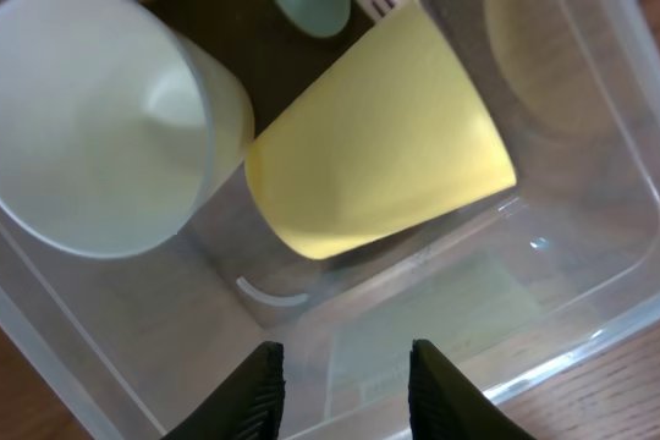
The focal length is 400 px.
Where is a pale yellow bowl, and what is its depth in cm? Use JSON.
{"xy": [378, 154], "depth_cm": 12.8}
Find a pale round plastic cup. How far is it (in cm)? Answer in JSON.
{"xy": [102, 187], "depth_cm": 14.2}
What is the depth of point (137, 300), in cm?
22.1
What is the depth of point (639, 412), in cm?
21.2
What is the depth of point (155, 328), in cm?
22.4
